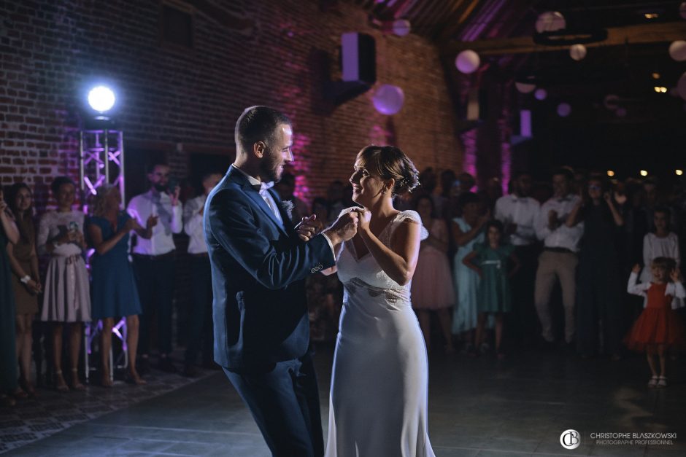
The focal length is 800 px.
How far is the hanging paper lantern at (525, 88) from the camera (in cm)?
1377.3
